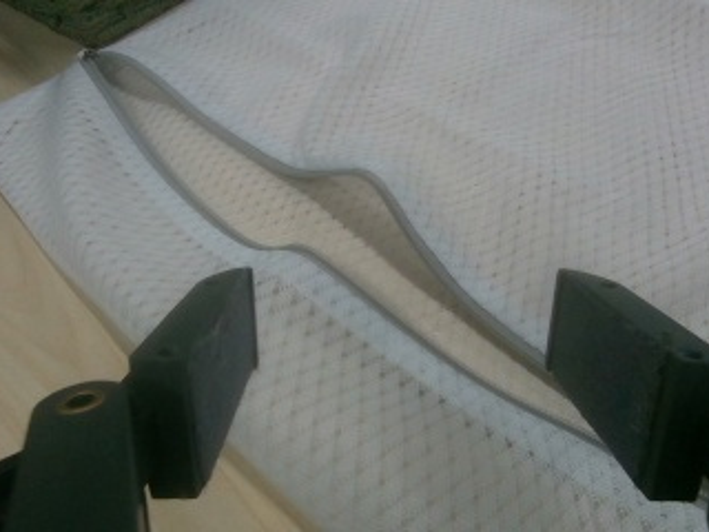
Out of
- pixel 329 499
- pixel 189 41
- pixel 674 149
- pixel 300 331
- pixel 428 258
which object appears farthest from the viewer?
pixel 189 41

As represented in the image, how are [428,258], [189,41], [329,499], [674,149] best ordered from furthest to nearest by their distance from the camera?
[189,41] > [674,149] > [428,258] > [329,499]

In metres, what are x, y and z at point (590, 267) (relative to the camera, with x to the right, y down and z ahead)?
(0.090, 0.000, 0.182)

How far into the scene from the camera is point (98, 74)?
0.248 meters

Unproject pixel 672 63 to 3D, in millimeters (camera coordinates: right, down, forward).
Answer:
(167, -106, 249)

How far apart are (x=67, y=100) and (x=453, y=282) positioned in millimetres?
206

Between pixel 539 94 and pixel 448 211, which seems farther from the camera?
pixel 539 94

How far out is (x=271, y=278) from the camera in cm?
17.2

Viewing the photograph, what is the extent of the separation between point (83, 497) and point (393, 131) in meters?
0.204

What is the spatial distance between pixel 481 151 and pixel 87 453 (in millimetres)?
200

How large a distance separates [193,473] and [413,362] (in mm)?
95

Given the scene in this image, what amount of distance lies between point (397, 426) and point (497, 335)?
0.050 m

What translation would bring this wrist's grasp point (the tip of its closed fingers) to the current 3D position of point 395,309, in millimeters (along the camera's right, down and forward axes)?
(5, 7, 63)

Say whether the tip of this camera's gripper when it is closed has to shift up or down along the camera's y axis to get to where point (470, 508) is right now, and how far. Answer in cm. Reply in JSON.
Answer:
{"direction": "down", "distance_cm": 5.9}

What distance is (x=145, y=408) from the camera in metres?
0.068

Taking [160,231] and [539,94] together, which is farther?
[539,94]

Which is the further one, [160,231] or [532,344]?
[160,231]

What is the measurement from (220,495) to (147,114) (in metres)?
0.185

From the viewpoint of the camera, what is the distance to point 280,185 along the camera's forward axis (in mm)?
211

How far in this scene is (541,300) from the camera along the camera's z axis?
0.175 m

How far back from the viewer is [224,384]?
0.083 meters

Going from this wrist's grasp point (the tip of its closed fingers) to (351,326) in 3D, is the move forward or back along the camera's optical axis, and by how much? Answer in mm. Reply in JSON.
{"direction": "forward", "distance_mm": 48}

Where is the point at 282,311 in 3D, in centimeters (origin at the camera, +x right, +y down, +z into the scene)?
(-2.5, 1.6, 16.5)

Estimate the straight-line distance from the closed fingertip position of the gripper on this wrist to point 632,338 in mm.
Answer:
50

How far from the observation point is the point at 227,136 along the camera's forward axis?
22.9 centimetres

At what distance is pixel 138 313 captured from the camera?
179 millimetres

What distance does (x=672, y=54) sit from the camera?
25.4 cm
